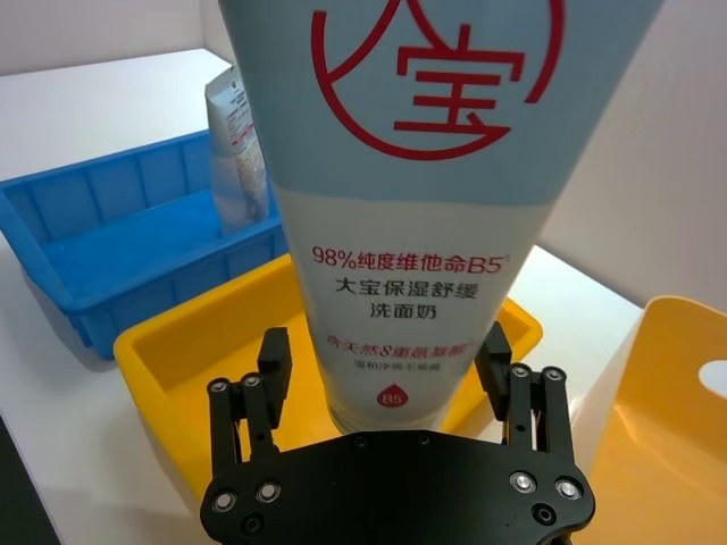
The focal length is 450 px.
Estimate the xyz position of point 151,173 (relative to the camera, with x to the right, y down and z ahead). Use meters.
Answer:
(-0.214, -0.099, 0.446)

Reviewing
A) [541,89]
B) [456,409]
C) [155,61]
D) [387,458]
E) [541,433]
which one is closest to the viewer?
[541,89]

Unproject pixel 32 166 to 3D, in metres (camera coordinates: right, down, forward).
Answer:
(-0.373, -0.118, 0.495)

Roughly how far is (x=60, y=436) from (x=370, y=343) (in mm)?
289

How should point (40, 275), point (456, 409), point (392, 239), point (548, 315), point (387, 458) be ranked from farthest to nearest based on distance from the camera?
1. point (548, 315)
2. point (40, 275)
3. point (456, 409)
4. point (387, 458)
5. point (392, 239)

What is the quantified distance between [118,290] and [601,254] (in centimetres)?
45.8

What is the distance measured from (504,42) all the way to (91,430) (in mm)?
347

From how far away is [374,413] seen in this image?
0.475 ft

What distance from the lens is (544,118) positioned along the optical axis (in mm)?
71

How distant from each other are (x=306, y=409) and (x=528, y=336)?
17.0 centimetres

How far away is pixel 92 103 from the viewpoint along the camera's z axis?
610 mm

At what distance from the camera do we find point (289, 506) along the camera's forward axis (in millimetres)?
102

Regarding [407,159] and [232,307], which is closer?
[407,159]

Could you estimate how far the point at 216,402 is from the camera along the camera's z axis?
0.478 ft

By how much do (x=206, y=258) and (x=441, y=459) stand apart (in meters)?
0.28

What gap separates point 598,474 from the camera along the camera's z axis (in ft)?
1.06

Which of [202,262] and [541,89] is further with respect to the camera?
[202,262]

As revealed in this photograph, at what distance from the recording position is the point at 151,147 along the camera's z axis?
43.5 cm

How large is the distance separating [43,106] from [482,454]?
0.71m

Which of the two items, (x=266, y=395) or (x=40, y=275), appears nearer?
(x=266, y=395)

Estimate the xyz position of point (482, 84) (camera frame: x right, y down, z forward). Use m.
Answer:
(0.018, -0.028, 0.067)

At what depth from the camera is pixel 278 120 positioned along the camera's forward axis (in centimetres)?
7.6

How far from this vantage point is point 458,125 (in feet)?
0.24
